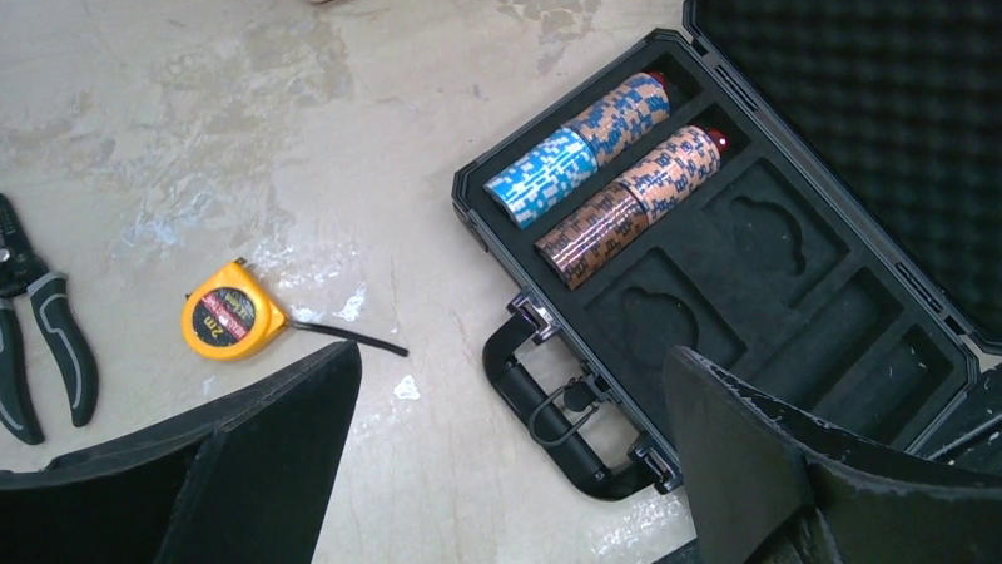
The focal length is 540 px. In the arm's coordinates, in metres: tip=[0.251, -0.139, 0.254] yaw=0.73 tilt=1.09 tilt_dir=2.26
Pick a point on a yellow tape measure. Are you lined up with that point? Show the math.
Yellow tape measure: pixel (233, 318)
Where the gripper would land if lowered vertically: (500, 385)
Error right in the image: about -0.179 m
Error up in the image: about 0.040 m
Image right, in the arm's axes = (cos(yaw), sin(yaw)) = (cos(0.73), sin(0.73)) = (0.745, 0.667)
Image up, in the arm's axes = (-sin(yaw), cos(yaw)) = (-0.667, 0.745)
Move = error right * image right + error up * image up = -0.179 * (0.745, 0.667) + 0.040 * (-0.667, 0.745) = (-0.160, -0.090) m
Goal = tip + move = (0.251, -0.139) + (-0.160, -0.090) = (0.091, -0.229) m
Length of the move = sqrt((-0.160)^2 + (-0.090)^2) = 0.184 m
Lined up (within 0.02 m)? 0.184 >= 0.02, so no
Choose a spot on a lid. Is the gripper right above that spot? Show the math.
Lid: pixel (897, 55)
Where the gripper would land if lowered vertically: (500, 385)
Error right in the image: about 0.258 m
Error up in the image: about 0.213 m
Image right, in the arm's axes = (cos(yaw), sin(yaw)) = (cos(0.73), sin(0.73)) = (0.745, 0.667)
Image up, in the arm's axes = (-sin(yaw), cos(yaw)) = (-0.667, 0.745)
Move = error right * image right + error up * image up = 0.258 * (0.745, 0.667) + 0.213 * (-0.667, 0.745) = (0.050, 0.331) m
Goal = tip + move = (0.251, -0.139) + (0.050, 0.331) = (0.301, 0.192) m
Length of the move = sqrt(0.050^2 + 0.331^2) = 0.335 m
Lined up (within 0.02 m)? 0.335 >= 0.02, so no
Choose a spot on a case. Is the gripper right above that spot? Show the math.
Case: pixel (857, 253)
Where the gripper would land if lowered vertically: (500, 385)
Error right in the image: about 0.246 m
Error up in the image: about 0.090 m
Image right, in the arm's axes = (cos(yaw), sin(yaw)) = (cos(0.73), sin(0.73)) = (0.745, 0.667)
Image up, in the arm's axes = (-sin(yaw), cos(yaw)) = (-0.667, 0.745)
Move = error right * image right + error up * image up = 0.246 * (0.745, 0.667) + 0.090 * (-0.667, 0.745) = (0.123, 0.231) m
Goal = tip + move = (0.251, -0.139) + (0.123, 0.231) = (0.374, 0.092) m
Length of the move = sqrt(0.123^2 + 0.231^2) = 0.262 m
Lined up (within 0.02 m)? 0.262 >= 0.02, so no
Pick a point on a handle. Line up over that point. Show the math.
Handle: pixel (60, 331)
Where the gripper would land if lowered vertically: (500, 385)
Error right in the image: about -0.291 m
Error up in the image: about 0.031 m
Image right, in the arm's axes = (cos(yaw), sin(yaw)) = (cos(0.73), sin(0.73)) = (0.745, 0.667)
Image up, in the arm's axes = (-sin(yaw), cos(yaw)) = (-0.667, 0.745)
Move = error right * image right + error up * image up = -0.291 * (0.745, 0.667) + 0.031 * (-0.667, 0.745) = (-0.237, -0.171) m
Goal = tip + move = (0.251, -0.139) + (-0.237, -0.171) = (0.014, -0.310) m
Length of the move = sqrt((-0.237)^2 + (-0.171)^2) = 0.292 m
Lined up already (within 0.02 m)? 0.292 >= 0.02, so no
